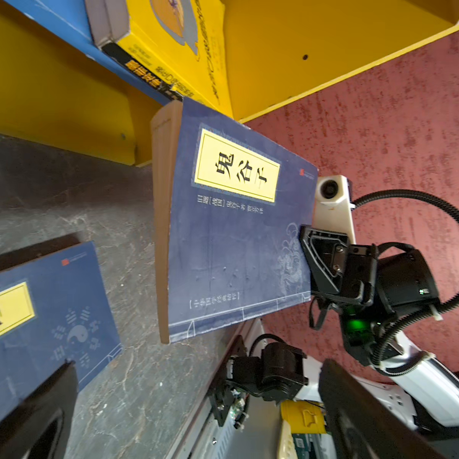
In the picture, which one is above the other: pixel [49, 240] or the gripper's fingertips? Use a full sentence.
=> In the picture, pixel [49, 240] is above the gripper's fingertips.
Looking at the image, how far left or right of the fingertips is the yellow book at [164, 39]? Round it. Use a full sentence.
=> The side-to-side move that centers the gripper on the yellow book at [164, 39] is 0.02 meters to the left.
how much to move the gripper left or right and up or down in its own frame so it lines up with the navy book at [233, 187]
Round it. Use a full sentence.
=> It's 0.03 meters to the right and 0.03 meters up in the gripper's frame.
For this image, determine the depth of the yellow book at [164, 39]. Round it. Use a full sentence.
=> The z-distance from the camera to the yellow book at [164, 39] is 0.19 meters.
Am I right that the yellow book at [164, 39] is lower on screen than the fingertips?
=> No.
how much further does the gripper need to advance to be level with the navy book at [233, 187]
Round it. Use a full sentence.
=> The fingertips would draw level with the navy book at [233, 187] after a forward move of 0.11 meters.
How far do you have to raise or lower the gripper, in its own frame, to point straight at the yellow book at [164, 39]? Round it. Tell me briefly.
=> Move 0.12 meters up.
